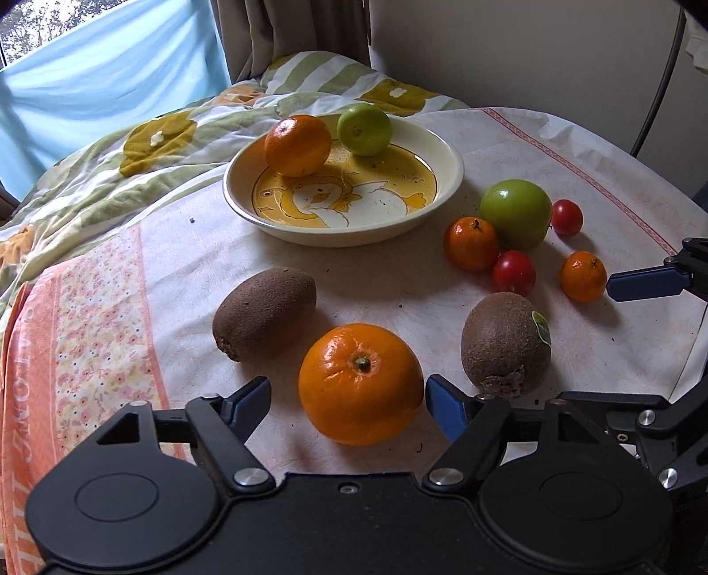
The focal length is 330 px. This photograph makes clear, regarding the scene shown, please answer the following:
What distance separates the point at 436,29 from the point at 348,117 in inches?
38.92

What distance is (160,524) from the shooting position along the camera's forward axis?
4.2 cm

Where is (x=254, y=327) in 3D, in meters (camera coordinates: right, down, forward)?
(-0.048, 0.010, 0.164)

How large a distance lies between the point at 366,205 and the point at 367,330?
0.144 metres

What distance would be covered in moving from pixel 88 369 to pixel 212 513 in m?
0.220

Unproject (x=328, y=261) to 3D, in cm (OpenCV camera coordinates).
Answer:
(-1.4, -3.2, 22.9)

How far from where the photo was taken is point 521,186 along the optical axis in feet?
0.653

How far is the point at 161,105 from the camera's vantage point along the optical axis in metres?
1.041

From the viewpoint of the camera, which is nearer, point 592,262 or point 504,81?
point 592,262

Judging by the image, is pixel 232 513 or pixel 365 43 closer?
pixel 232 513

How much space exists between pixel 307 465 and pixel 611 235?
321 mm

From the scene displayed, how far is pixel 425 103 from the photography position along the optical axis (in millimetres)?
718

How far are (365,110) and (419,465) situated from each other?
0.282 meters

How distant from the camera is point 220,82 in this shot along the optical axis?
3.616 ft

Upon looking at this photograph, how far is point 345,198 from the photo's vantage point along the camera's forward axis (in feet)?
0.853

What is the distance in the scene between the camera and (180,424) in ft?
0.291

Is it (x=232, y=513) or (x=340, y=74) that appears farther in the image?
(x=340, y=74)

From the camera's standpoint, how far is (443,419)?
11.4 centimetres

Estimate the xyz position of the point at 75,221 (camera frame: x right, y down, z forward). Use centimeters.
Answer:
(-66.0, -20.7, 57.0)

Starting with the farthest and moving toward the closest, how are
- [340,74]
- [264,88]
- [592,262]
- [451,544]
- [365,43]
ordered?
[365,43] > [264,88] > [340,74] > [592,262] > [451,544]

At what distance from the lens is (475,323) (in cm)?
15.8

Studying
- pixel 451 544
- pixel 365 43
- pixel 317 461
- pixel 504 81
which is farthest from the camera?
pixel 365 43

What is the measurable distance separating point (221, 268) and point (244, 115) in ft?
2.213
